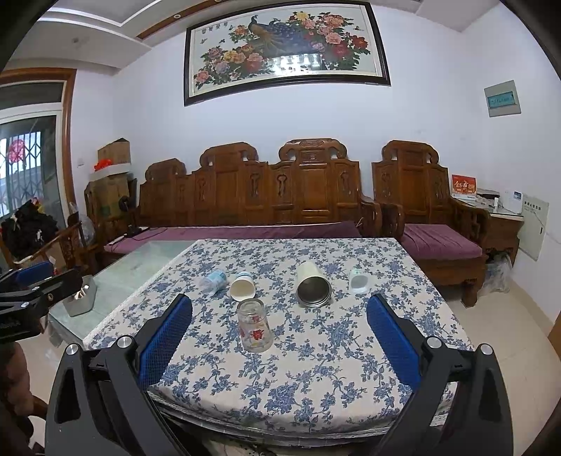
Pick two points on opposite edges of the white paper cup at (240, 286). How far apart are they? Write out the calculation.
Real span ≈ 7.0 cm
Endpoints: (229, 289), (253, 283)
Span in the image = √((253 - 229)² + (289 - 283)²) = 25 px
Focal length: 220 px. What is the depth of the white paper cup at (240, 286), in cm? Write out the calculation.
Depth = focal length · real span / span in the image = 220 · 7.0 / 25 = 61.6 cm
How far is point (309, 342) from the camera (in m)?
0.425
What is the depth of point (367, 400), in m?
0.267
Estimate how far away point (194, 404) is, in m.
0.291
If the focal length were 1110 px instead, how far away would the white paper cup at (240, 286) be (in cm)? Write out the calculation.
Depth = focal length · real span / span in the image = 1110 · 7.0 / 25 = 310.8 cm
